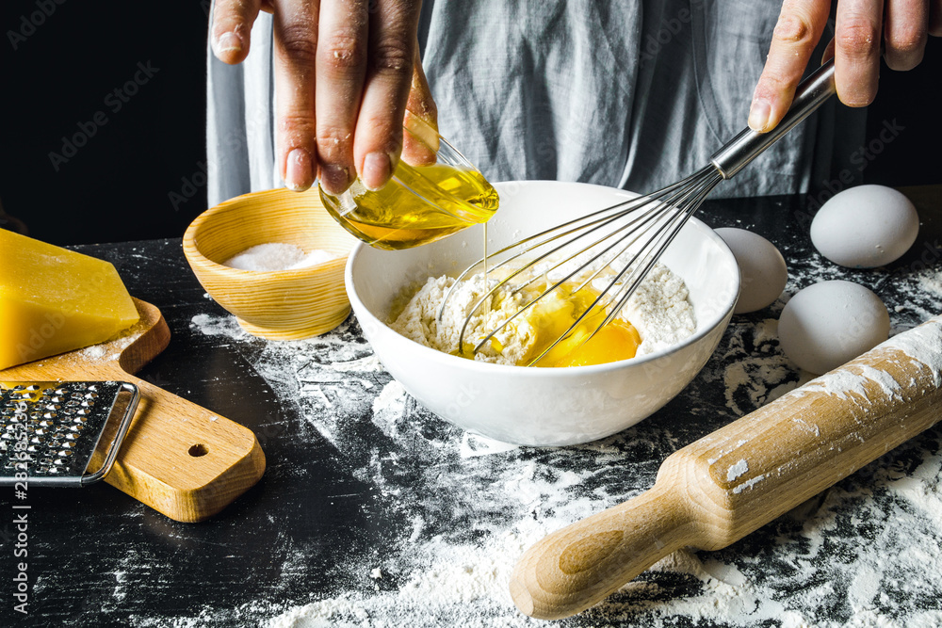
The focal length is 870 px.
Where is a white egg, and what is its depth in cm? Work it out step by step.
Pixel: (832, 325)
Opposite edges: (779, 341), (885, 308)
Size in pixels = sqrt((885 - 779)^2 + (341 - 308)^2) = 111 px
Physical size ≈ 5.8 cm
Distance from the camera = focal length * physical size / size in pixels = 870 * 5.8 / 111 = 45.5 cm
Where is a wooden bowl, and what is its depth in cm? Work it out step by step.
Pixel: (271, 288)
Opposite edges: (200, 215), (347, 314)
Size in pixels = sqrt((347 - 200)^2 + (314 - 215)^2) = 177 px
Physical size ≈ 10.0 cm
Distance from the camera = focal length * physical size / size in pixels = 870 * 10.0 / 177 = 49.2 cm
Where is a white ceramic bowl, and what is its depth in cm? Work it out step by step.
Pixel: (535, 387)
Opposite edges: (363, 328), (724, 328)
Size in pixels = 724 - 363 = 361 px
Physical size ≈ 16.0 cm
Distance from the camera = focal length * physical size / size in pixels = 870 * 16.0 / 361 = 38.6 cm
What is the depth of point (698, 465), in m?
0.357
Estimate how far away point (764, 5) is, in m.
0.590
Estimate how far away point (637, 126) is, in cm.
64.6
